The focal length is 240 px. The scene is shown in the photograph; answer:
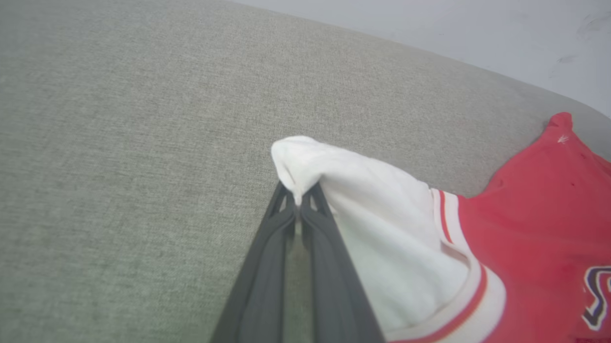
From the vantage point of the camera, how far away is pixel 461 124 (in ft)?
0.778

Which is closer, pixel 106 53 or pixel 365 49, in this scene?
pixel 106 53

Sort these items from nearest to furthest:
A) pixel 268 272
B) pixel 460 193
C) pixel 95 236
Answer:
pixel 268 272
pixel 95 236
pixel 460 193

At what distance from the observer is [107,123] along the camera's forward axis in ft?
0.487

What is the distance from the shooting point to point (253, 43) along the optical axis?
243 millimetres

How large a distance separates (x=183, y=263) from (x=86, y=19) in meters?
0.257

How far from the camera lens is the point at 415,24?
0.519 meters

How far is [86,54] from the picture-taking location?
0.590 ft

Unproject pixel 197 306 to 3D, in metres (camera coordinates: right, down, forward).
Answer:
(-0.050, 0.063, 0.111)

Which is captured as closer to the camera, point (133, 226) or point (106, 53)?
point (133, 226)

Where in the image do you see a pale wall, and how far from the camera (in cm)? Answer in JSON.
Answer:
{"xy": [436, 18], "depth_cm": 51.0}

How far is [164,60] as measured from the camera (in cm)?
19.5

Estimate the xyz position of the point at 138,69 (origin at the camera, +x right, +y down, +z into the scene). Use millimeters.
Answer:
(-131, -80, 181)

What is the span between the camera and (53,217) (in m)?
0.114

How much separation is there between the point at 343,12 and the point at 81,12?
1.496 ft

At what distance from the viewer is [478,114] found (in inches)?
10.21

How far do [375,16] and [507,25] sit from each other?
0.315m

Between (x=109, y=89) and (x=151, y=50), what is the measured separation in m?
0.058
